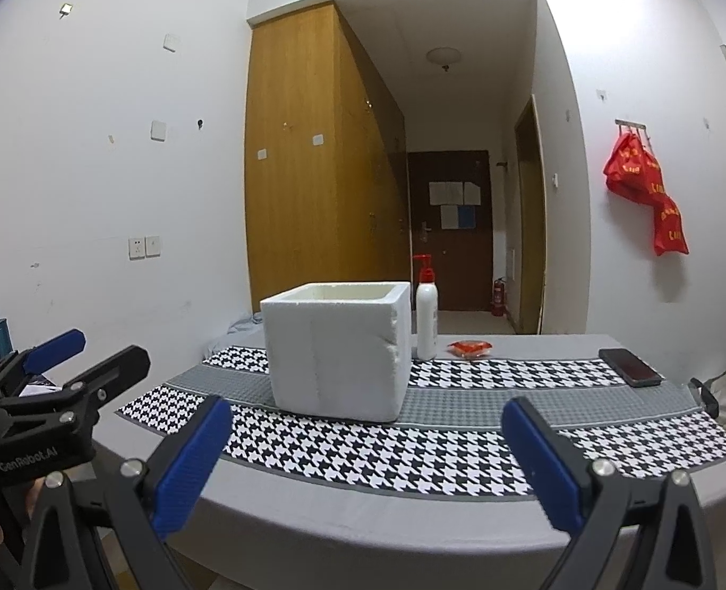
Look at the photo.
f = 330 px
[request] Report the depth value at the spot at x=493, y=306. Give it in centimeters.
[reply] 374.9 cm
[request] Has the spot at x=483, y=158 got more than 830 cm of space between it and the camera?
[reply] no
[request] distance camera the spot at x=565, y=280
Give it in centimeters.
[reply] 160.9 cm
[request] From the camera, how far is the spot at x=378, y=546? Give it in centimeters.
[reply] 20.8 cm
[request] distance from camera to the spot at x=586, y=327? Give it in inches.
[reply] 50.8 in
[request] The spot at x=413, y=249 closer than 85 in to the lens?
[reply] no
